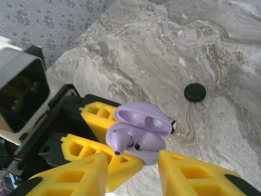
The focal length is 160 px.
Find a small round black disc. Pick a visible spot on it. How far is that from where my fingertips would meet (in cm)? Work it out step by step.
Where the fingertips would meet: pixel (132, 158), depth ~ 9.3 cm
Small round black disc: pixel (195, 92), depth ~ 37.3 cm
Forward = object depth - fingertip depth = 37.3 - 9.3 = 28.0 cm
Right of the fingertips ~ 15.0 cm
Down from the fingertips ~ -4.9 cm
Total distance = sqrt(forward**2 + right**2 + down**2) = sqrt(28.0**2 + 15.0**2 + (-4.9)**2) = 32.1 cm
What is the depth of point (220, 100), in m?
0.364
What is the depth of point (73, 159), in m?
0.114
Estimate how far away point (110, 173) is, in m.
0.112
